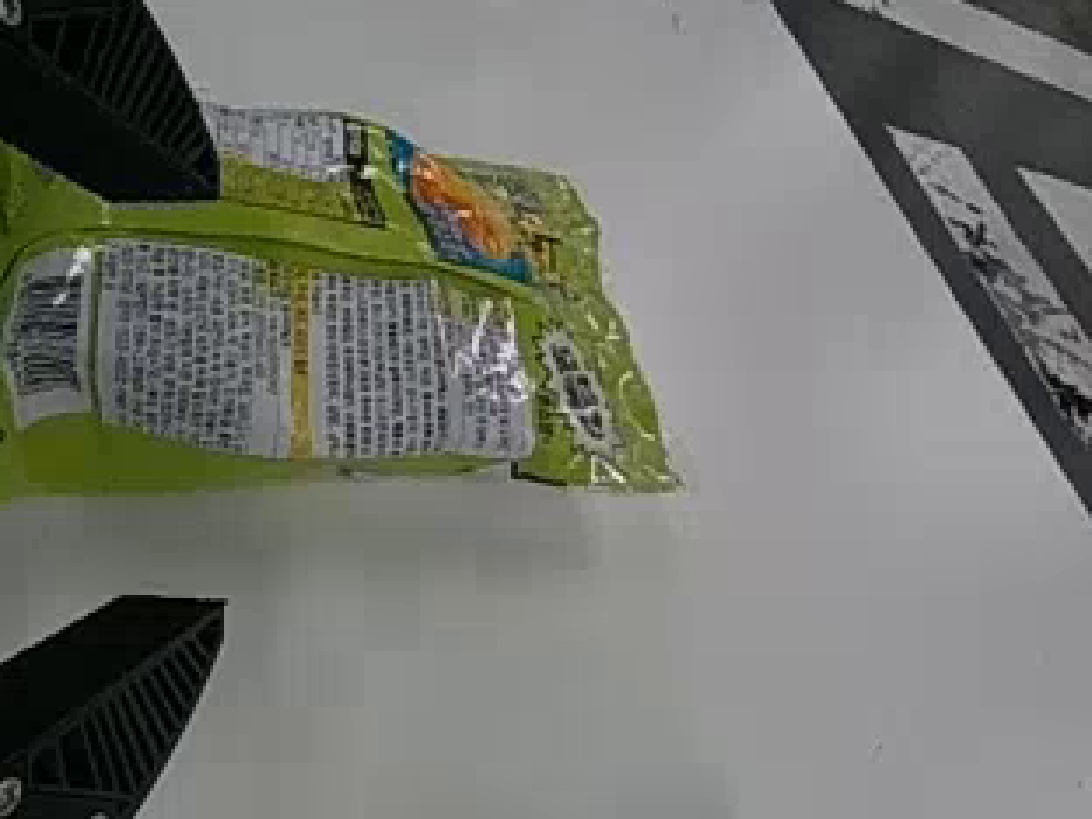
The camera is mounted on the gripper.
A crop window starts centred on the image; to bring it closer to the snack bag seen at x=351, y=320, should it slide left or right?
left

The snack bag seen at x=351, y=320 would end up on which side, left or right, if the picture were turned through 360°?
left

